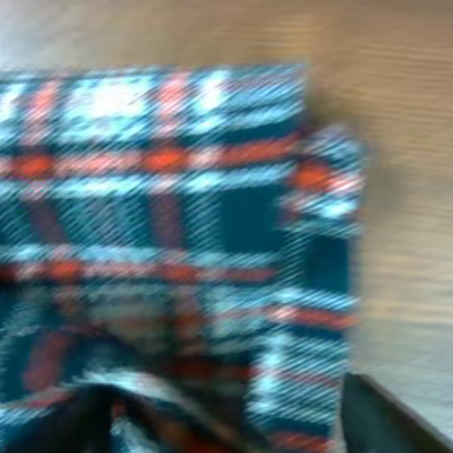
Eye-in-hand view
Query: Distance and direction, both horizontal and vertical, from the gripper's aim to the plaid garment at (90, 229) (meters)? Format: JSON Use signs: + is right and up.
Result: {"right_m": -0.044, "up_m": 0.020}
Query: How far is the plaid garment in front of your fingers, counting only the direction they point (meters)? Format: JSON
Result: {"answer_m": 0.045}
